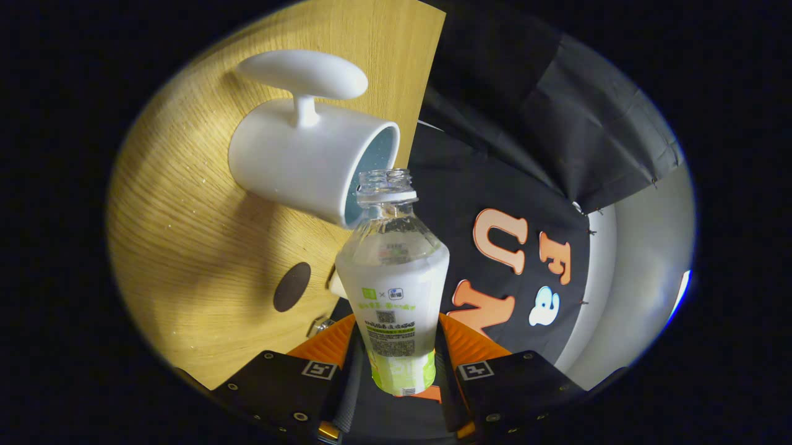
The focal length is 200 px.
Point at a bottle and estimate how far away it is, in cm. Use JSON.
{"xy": [391, 258], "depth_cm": 8.4}
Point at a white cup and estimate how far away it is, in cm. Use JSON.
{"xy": [304, 146], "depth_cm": 6.8}
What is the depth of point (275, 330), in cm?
23.9
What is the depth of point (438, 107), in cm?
82.6
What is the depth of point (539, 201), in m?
0.98
